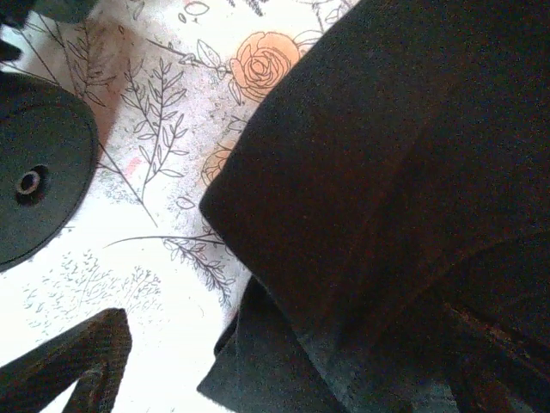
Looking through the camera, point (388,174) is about 11.8 centimetres away.
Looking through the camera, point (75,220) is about 12.5 centimetres away.
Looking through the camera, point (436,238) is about 11.8 centimetres away.
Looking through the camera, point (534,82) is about 11.9 centimetres away.
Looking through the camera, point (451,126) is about 11.9 centimetres away.
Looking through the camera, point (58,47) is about 12.3 centimetres away.
